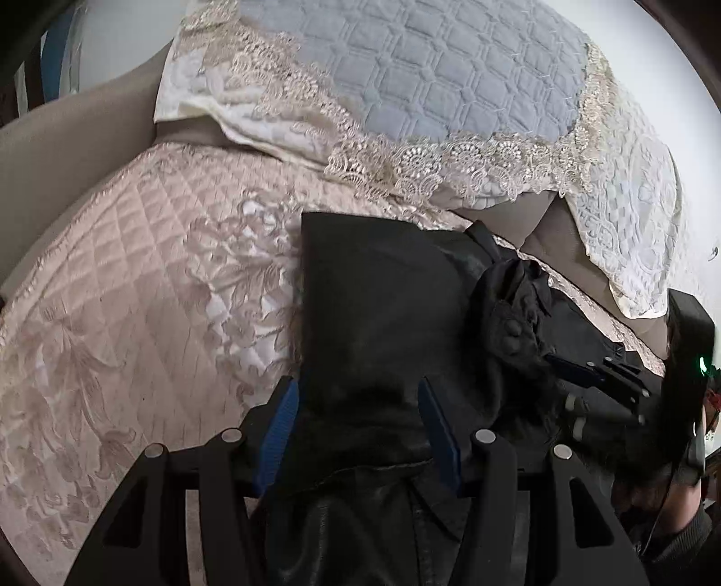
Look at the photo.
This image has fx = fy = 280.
The distance from the camera to the point at [250, 258] is 197 mm.
The point at [280, 143] lies at roughly 301 mm from the camera.
The point at [424, 168] lies at roughly 336 mm from the camera.
Along the camera's viewing axis, the point at [374, 516] is 105 mm out.
